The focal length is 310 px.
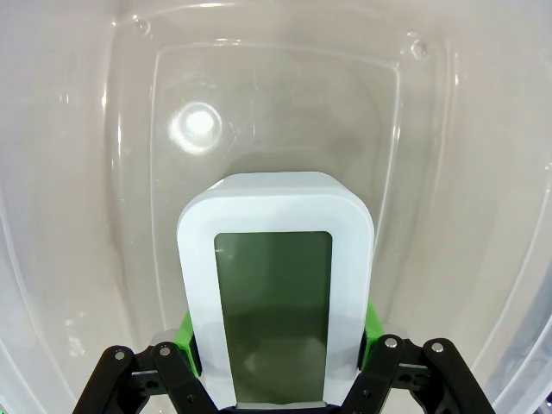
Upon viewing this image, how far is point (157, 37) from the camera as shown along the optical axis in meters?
0.121

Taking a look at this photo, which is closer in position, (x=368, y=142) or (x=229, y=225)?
(x=229, y=225)

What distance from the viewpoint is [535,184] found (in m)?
0.140

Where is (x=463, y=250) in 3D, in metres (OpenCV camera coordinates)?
(0.106, 0.021, 0.155)

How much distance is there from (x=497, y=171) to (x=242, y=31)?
14.4 centimetres

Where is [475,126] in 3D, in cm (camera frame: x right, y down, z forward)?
(9.8, -4.3, 12.9)

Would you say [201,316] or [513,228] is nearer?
[201,316]

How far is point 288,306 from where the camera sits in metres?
0.111

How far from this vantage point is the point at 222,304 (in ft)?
0.364

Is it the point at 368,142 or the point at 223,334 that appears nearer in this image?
the point at 223,334

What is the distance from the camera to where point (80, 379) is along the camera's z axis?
215mm

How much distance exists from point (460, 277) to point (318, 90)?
133mm

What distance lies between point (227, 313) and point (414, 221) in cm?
10.3

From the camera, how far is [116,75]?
0.416 ft

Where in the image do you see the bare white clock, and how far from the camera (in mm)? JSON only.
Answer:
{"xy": [276, 260], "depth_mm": 106}

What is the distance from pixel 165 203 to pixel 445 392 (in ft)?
0.486

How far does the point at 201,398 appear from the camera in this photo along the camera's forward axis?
8.5 cm

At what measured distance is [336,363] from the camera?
117 mm
